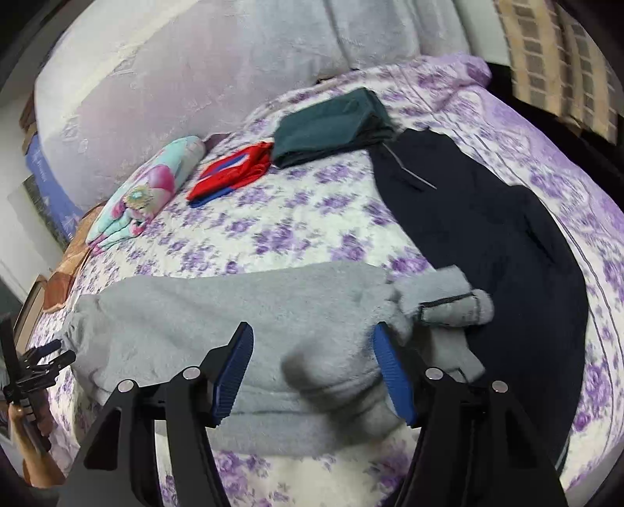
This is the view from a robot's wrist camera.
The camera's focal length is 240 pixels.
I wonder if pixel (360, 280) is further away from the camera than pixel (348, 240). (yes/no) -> No.
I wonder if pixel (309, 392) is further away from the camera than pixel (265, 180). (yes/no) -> No.
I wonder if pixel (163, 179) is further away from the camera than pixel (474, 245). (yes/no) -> Yes.
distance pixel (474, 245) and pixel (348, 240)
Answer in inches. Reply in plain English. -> Straight line: 5.7 in.
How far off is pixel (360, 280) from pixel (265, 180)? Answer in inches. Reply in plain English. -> It's about 14.6 in.
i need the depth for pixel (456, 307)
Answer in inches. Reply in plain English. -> The camera is 4.9 in from pixel (456, 307).
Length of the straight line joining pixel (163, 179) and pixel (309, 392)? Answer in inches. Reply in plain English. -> Just about 27.7 in.
